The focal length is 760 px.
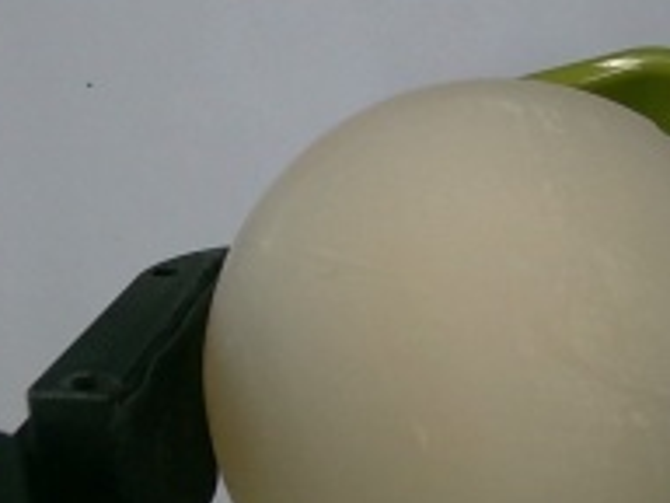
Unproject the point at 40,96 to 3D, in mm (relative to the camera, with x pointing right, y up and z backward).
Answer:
(-83, 44, -223)

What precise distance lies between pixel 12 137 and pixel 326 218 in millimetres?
171

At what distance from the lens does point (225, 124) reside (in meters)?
0.21

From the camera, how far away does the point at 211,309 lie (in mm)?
86

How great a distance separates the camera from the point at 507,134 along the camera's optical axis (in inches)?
2.96

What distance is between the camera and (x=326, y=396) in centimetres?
7.6

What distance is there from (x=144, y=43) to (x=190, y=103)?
24 millimetres

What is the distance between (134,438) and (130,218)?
146 millimetres

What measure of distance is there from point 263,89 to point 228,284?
0.453 ft

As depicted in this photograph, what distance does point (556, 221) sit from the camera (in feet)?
0.23

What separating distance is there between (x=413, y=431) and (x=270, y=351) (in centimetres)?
1.7

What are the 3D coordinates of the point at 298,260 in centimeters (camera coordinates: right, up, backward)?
(-0.3, -0.1, -7.8)

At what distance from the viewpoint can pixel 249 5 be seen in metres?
0.22

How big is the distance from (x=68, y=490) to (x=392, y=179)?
0.136 feet

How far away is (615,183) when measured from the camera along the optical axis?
0.07 m

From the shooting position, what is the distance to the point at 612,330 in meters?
0.07

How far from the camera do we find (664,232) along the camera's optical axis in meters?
0.07

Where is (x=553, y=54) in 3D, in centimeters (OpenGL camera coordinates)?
(6.0, 5.4, -20.1)

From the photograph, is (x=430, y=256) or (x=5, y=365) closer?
(x=430, y=256)

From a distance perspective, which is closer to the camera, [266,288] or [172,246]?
[266,288]
